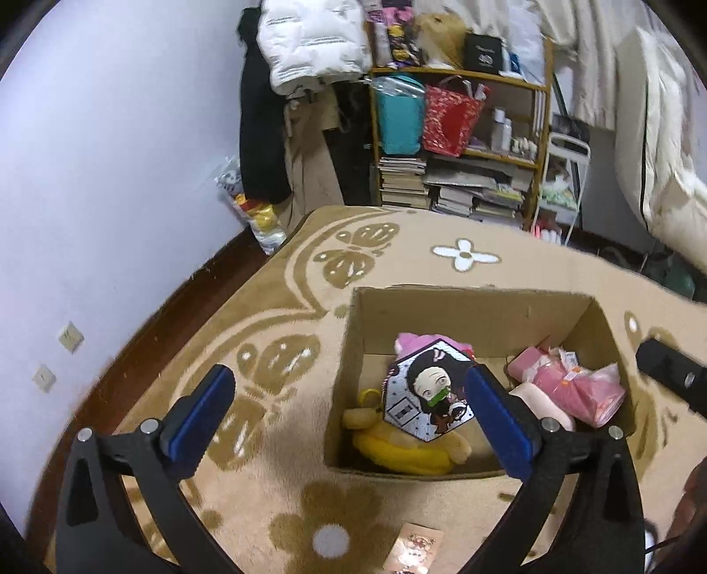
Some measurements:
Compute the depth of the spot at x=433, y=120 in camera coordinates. 81.2 cm
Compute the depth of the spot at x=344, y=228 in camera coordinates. 53.9 cm
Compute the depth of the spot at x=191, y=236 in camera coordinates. 100.2 cm
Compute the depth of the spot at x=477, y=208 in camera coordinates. 106.0 cm
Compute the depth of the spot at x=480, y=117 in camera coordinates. 87.8 cm
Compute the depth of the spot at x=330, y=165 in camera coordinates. 103.5 cm
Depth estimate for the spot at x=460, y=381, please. 15.6 cm
